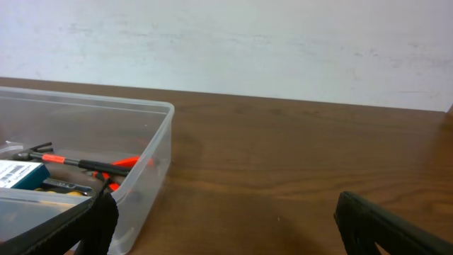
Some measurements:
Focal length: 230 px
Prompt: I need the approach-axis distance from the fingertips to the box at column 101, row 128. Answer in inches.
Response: 9.8 in

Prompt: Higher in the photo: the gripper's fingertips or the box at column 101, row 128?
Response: The box at column 101, row 128

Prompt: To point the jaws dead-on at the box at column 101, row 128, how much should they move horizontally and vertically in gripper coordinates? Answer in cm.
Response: Left 19.2 cm, then down 7.9 cm

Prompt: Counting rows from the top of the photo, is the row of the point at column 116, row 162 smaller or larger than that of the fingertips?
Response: Smaller

